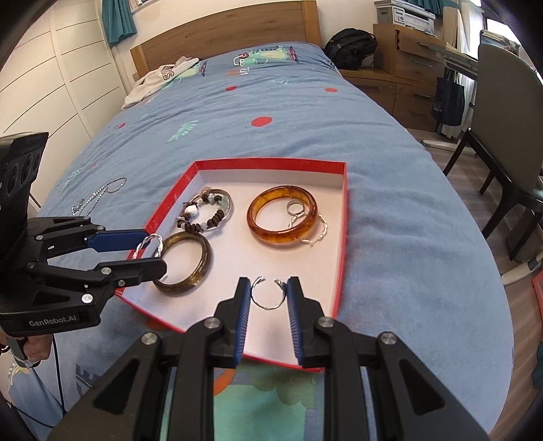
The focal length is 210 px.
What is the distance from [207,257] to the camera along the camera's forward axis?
0.666 ft

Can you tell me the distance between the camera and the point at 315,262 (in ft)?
0.608

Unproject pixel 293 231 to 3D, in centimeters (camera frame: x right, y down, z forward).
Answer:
(2.4, 0.3, 19.4)

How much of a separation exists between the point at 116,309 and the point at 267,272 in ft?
0.607

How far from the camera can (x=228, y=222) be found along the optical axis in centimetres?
23.5

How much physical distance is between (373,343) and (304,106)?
49.8 cm

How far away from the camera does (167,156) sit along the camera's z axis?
36.8cm

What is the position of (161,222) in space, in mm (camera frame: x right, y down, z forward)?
(-128, -8, 226)

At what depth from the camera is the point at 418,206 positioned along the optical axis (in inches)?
8.00

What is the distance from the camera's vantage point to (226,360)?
0.213ft

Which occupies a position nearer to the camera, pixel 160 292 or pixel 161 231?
pixel 160 292

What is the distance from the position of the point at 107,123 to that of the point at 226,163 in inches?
50.83

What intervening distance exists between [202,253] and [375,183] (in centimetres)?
22.1

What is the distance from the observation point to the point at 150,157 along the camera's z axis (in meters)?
0.382

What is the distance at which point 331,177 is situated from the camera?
0.742 ft

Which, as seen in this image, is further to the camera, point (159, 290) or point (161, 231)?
point (161, 231)

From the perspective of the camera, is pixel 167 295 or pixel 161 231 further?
pixel 161 231

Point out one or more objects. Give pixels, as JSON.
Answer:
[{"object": "thin open ring", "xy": [268, 295]}]
